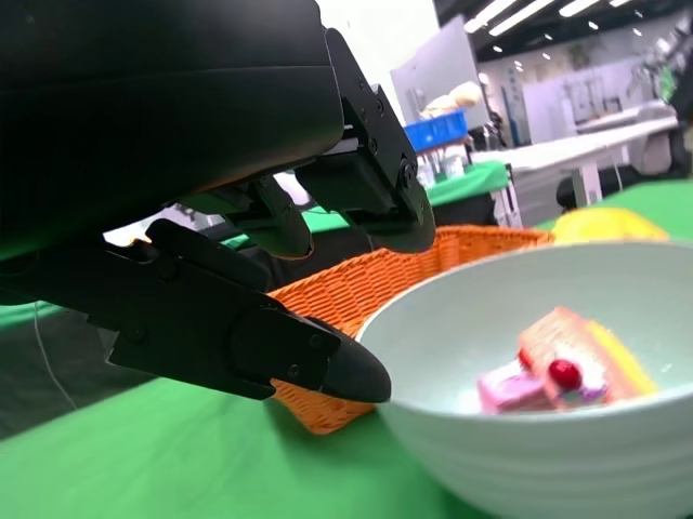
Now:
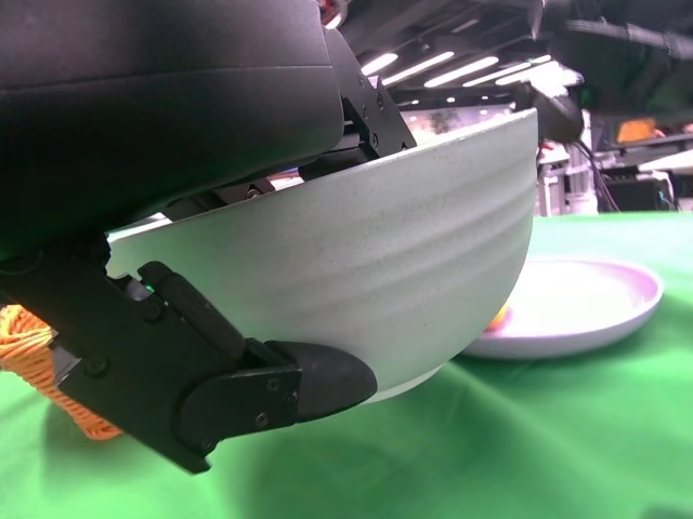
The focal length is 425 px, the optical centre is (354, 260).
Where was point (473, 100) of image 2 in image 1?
[622, 21]
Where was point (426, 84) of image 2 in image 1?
[562, 13]
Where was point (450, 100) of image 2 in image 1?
[593, 26]
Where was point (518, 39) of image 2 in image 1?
out of view
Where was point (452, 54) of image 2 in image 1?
out of view
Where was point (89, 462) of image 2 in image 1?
[312, 449]
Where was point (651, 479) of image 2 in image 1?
out of view
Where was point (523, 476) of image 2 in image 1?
out of view
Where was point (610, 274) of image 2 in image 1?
out of view
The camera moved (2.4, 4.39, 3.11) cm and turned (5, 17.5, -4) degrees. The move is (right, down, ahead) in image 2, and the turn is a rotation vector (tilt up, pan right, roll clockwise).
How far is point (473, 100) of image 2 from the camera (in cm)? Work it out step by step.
Match in image 1: (622, 21)
Lens distortion: small
Without the rotation = (622, 21) rotated by (-5, -17.5, 4) degrees = (471, 106)
Parallax in y = 106 - 100 = 6 px, too small to triangulate
Estimated depth ≈ 595.0 cm
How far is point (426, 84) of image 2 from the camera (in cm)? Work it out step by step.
Match in image 1: (562, 13)
Lens distortion: small
Without the rotation = (562, 13) rotated by (-5, -17.5, 4) degrees = (426, 89)
Parallax in y = 89 - 84 = 5 px, too small to triangulate
Estimated depth ≈ 593.2 cm
